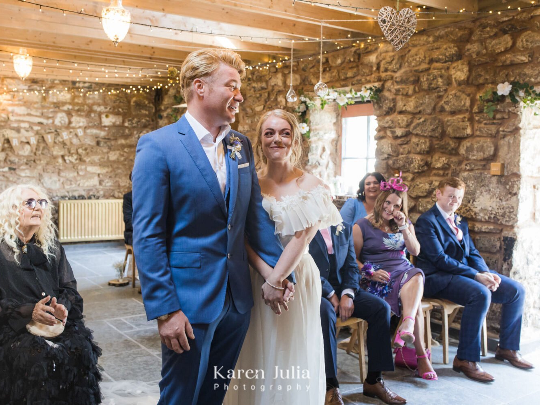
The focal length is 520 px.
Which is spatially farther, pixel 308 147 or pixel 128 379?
pixel 308 147

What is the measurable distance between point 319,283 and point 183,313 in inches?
35.3

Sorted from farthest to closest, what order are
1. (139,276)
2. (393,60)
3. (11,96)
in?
(11,96)
(393,60)
(139,276)

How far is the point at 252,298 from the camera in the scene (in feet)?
6.30

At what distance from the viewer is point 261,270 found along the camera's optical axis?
2070 mm

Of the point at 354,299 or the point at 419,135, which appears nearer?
the point at 354,299

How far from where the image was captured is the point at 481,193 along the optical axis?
408 centimetres

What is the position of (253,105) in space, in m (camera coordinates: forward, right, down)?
(6.47, -0.20, -1.20)

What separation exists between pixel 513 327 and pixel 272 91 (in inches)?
145

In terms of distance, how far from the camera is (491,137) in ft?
13.2

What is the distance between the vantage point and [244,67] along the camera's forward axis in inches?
74.0

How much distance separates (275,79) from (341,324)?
3629 millimetres

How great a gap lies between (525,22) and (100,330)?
3946 mm

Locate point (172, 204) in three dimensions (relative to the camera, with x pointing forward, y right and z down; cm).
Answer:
(171, -32, 1)

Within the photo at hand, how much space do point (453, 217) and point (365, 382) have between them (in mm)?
1448

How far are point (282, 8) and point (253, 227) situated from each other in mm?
2850

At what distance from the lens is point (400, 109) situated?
4.64 m

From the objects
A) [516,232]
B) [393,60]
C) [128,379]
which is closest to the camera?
[128,379]

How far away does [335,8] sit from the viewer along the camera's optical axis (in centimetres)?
413

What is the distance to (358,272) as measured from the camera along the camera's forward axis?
3300 millimetres

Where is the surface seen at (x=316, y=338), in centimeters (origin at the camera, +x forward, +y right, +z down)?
(235, 21, 61)

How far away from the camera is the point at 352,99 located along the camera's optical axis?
5122 millimetres

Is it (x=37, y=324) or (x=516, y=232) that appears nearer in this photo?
(x=37, y=324)
